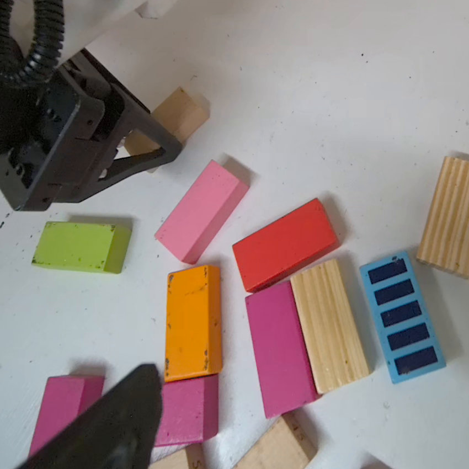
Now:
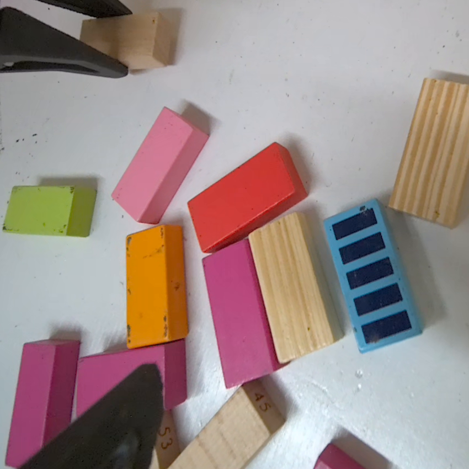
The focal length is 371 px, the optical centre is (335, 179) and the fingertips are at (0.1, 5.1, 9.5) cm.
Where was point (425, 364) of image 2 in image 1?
[446, 395]
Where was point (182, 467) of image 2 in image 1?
out of view
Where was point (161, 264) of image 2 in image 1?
[204, 301]
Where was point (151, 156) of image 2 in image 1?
[198, 202]
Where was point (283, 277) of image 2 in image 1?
[323, 316]
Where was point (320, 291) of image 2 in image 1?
[356, 328]
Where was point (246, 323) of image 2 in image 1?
[287, 357]
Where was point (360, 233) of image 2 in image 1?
[392, 279]
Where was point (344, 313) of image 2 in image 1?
[378, 348]
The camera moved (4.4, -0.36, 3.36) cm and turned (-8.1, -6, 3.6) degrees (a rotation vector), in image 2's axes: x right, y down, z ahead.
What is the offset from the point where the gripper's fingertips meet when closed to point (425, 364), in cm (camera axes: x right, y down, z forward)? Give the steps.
In image 1: (446, 395)
Lens distortion: small
With the camera's turn undone = (446, 395) rotated by (8.1, 6, -3.6) degrees = (492, 328)
Shift in x = 492 - 425 = 67 px
Pixels from centre = 492 - 335 = 157 px
Depth = (focal length * move right - pixels from centre * move ahead) / shift = (371 * 4.4 - 157 * 3.36) / 67 = (1632.4 - 527.52) / 67 = 1104.88 / 67 = 16.5 cm
Right of the camera: about 3.9 cm
Down from the camera: about 7.7 cm
From the fingertips = (right, down, depth) - fingertips = (3.9, 7.7, 16.5) - (0.1, 5.1, 9.5) = (3.8, 2.6, 7.0) cm
Would the fingertips close on that exact spot? no
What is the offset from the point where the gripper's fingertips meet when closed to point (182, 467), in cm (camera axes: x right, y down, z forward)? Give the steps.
In image 1: out of view, so can't triangulate
Estimated depth: about 17.6 cm
Right of the camera: about -7.3 cm
Down from the camera: about 12.8 cm
From the fingertips = (right, down, depth) - fingertips = (-7.3, 12.8, 17.6) - (0.1, 5.1, 9.5) = (-7.4, 7.7, 8.1) cm
Would the fingertips close on that exact spot? no
